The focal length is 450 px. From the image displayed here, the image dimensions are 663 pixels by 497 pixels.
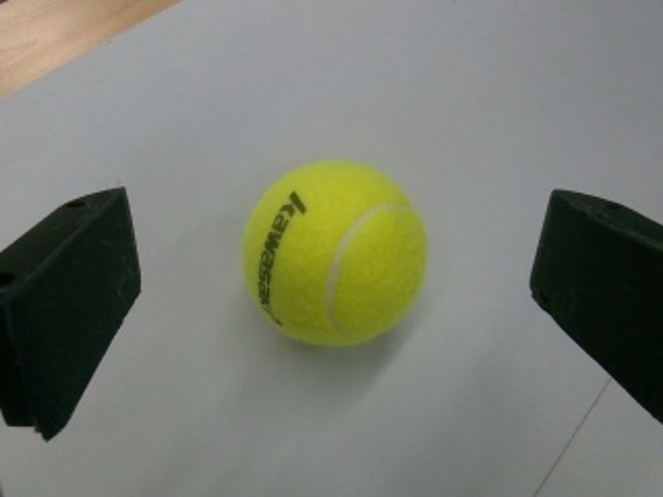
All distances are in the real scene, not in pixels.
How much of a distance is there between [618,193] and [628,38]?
0.13m

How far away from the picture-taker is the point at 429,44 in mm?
270

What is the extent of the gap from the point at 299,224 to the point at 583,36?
0.847 ft

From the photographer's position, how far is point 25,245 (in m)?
0.07

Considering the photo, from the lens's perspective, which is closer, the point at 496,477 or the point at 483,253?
the point at 496,477

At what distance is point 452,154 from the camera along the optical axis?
0.765 feet

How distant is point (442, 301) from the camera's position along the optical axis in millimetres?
196

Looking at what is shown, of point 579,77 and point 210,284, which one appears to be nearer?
point 210,284

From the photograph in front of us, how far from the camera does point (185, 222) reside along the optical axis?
199 millimetres

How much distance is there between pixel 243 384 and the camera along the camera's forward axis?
0.558ft

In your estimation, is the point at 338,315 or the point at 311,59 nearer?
the point at 338,315

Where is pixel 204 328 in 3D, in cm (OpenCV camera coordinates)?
(-5.2, 3.2, 17.8)

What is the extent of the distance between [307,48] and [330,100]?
1.64 inches

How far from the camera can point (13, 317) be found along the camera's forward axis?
5.8 centimetres

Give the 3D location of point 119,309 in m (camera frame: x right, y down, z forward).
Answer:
(-0.041, 0.012, 0.083)

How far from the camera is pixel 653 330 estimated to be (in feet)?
0.23

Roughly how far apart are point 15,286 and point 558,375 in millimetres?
192

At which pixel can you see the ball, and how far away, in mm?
[336,253], 134 mm
